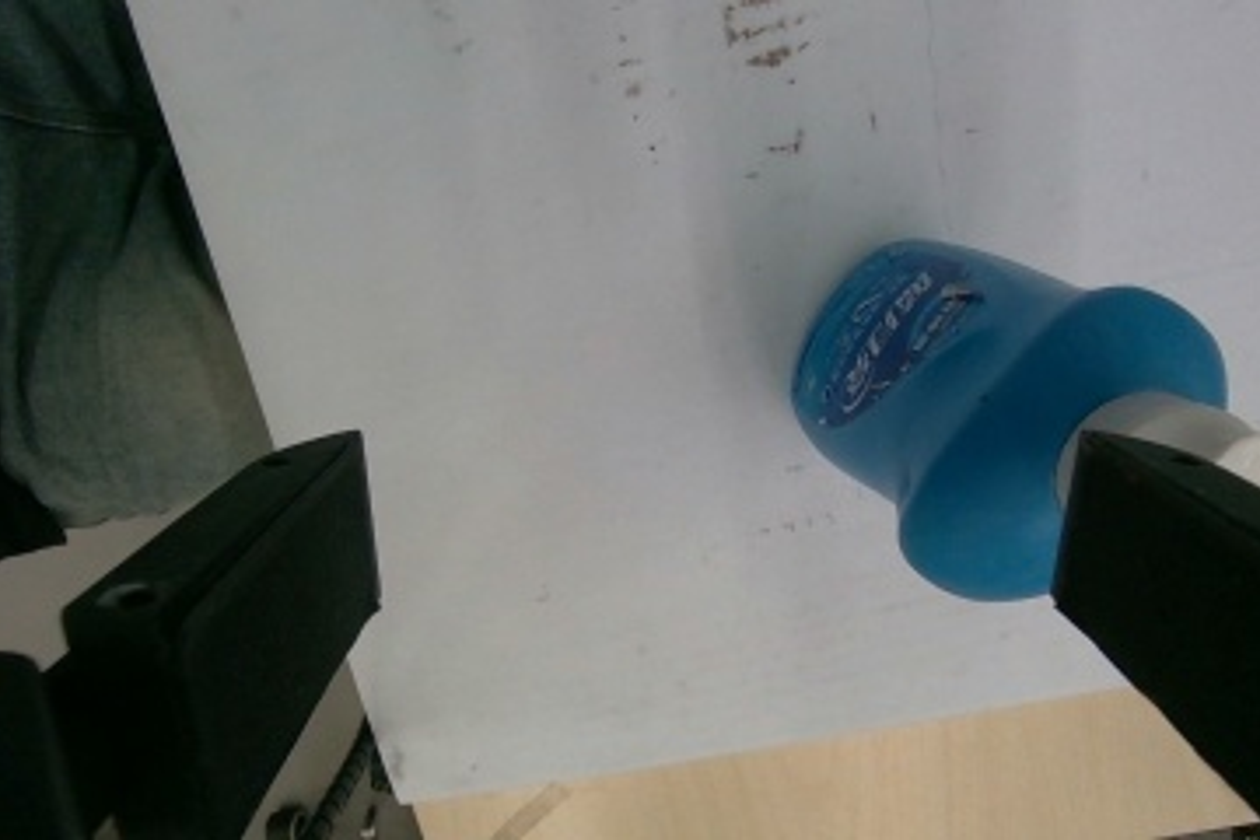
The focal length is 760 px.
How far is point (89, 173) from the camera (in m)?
0.419
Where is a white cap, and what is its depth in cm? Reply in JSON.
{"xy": [1156, 418], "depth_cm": 12.5}
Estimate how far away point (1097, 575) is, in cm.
9.2
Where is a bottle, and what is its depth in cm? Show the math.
Position in the image: (971, 358)
Opposite edges: (896, 507), (1172, 304)
Apparent span = sqrt((1172 - 896)^2 + (507 - 304)^2) = 343 px
Real span: about 7.5 cm
Distance = focal length * real span / apparent span = 760 * 7.5 / 343 = 16.6 cm
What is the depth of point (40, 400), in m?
0.396
